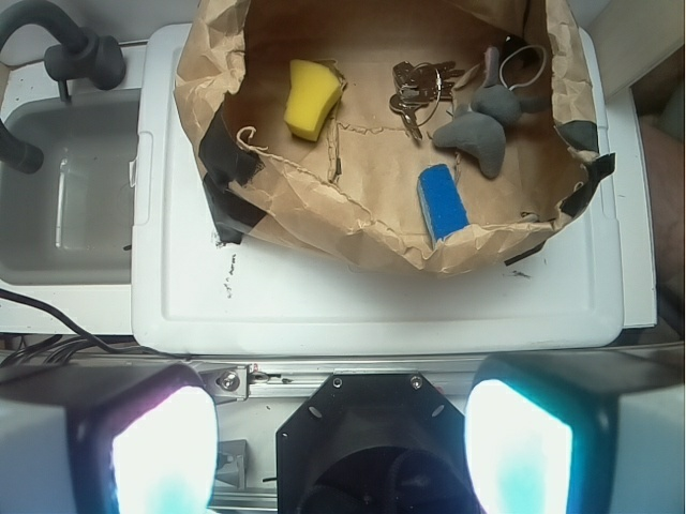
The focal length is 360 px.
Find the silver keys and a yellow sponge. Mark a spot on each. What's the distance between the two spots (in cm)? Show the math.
Silver keys: at (418, 87), depth ~ 29.9 cm
Yellow sponge: at (310, 100), depth ~ 26.9 cm
Gap in the image plane ~ 9.5 cm
Depth gap = 29.9 - 26.9 = 3.0 cm
Total distance = sqrt(gap in the image plane**2 + depth gap**2) = sqrt(9.5**2 + 3.0**2) = 10.0 cm
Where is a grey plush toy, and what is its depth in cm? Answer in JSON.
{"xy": [481, 118], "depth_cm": 26.4}
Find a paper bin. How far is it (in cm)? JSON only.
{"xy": [322, 203], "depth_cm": 16.9}
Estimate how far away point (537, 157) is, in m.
0.280
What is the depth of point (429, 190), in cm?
27.1
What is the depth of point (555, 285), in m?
0.283
